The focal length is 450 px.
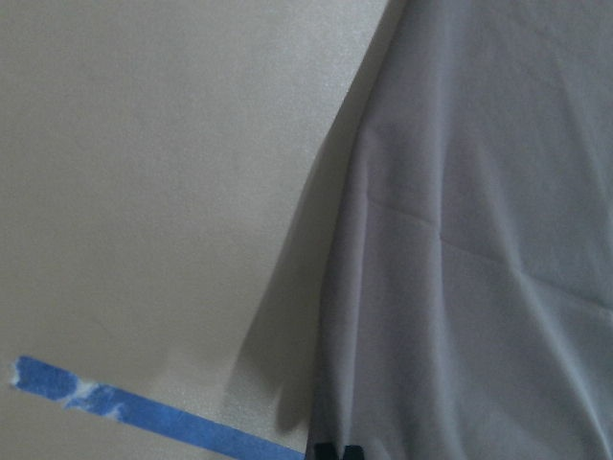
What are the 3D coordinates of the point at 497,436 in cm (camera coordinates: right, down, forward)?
(10.0, 10.7, 23.4)

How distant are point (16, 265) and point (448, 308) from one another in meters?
0.18

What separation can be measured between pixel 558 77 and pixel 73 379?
26.9 cm

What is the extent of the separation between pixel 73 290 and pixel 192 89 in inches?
3.15

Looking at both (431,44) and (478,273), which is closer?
(431,44)

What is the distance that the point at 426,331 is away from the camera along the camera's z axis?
199mm

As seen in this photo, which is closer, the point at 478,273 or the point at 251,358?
the point at 251,358

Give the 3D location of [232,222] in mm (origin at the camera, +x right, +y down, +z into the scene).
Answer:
(-28, -4, 168)

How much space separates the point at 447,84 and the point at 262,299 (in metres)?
0.13

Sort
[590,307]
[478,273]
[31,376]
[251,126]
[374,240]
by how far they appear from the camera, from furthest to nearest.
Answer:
[590,307] → [478,273] → [374,240] → [251,126] → [31,376]

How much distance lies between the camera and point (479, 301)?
22.4cm

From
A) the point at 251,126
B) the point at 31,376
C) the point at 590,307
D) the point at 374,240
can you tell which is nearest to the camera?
the point at 31,376

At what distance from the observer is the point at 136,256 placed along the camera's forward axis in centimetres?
15.4

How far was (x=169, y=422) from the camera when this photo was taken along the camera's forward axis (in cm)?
16.2

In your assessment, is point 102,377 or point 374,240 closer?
point 102,377

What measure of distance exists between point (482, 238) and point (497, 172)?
34 millimetres

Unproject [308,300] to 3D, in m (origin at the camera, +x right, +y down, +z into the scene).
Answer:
(0.001, 0.028, 0.183)

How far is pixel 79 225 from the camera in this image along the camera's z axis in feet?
0.48

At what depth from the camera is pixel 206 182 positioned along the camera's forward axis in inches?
6.42

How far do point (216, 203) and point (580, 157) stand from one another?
0.21 metres

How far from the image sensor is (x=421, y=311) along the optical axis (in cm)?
19.9

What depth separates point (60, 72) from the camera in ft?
0.46

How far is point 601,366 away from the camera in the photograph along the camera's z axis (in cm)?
27.4
